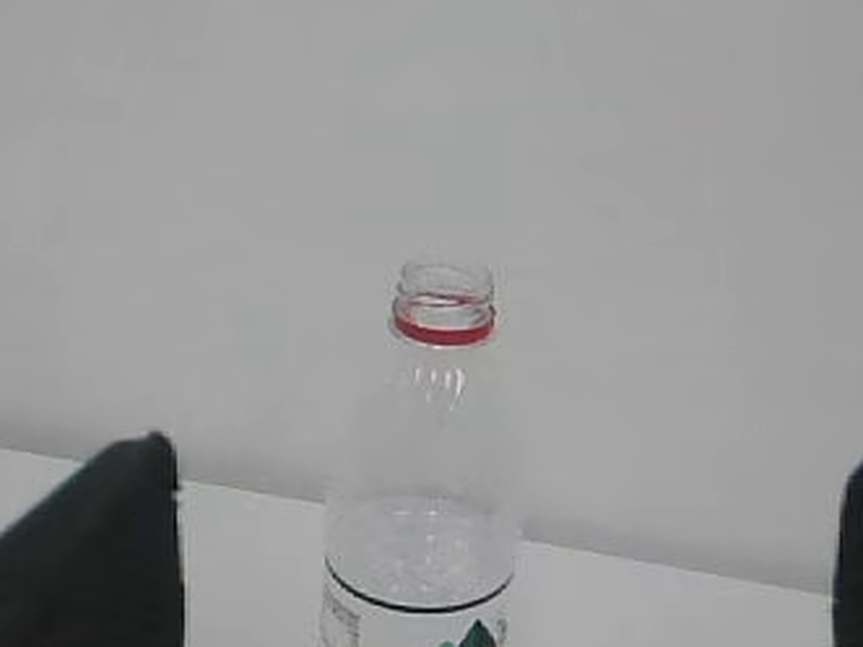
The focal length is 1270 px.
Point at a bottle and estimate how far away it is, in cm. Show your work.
Location: (419, 513)
Endpoints: (325, 571), (510, 580)
Size in the image = sqrt((510 - 325)^2 + (580 - 571)^2) = 185 px
Physical size: about 5.8 cm
Distance = focal length * physical size / size in the image = 1270 * 5.8 / 185 = 39.8 cm
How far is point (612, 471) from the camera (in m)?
0.640
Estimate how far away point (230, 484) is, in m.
0.684
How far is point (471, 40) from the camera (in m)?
0.569
